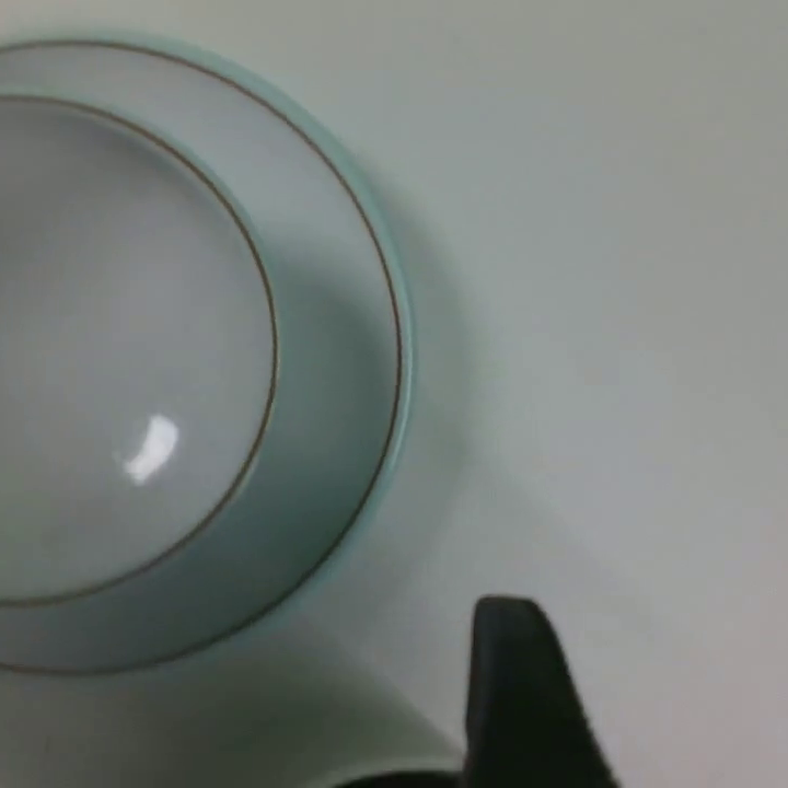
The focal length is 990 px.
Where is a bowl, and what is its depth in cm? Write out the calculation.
Position in the image: (78, 368)
Edge pixels: (0, 52), (153, 662)
Span in pixels = √((153 - 0)² + (662 - 52)²) = 629 px
Actual span ≈ 17.9 cm
Distance from the camera = focal length × actual span / span in pixels = 990 × 17.9 / 629 = 28.2 cm
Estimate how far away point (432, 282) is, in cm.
29.8
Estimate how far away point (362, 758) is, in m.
0.299
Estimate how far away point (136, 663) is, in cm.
29.3
